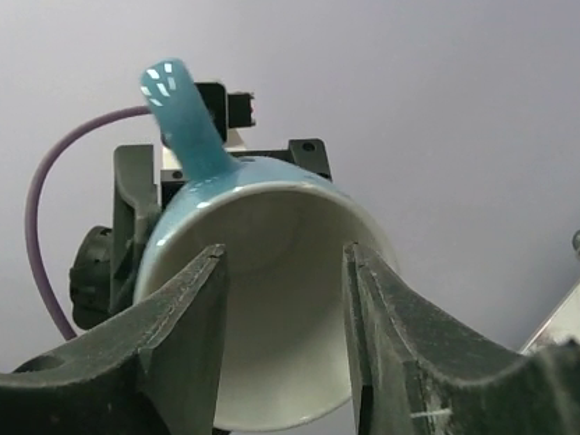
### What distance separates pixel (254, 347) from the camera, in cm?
Around 19.5 cm

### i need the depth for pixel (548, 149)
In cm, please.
Around 72.0 cm

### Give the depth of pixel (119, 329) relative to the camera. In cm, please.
Around 9.3 cm

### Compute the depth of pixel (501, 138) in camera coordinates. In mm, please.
Around 714 mm

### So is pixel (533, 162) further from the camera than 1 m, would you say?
Nope

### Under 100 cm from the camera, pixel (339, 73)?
Yep

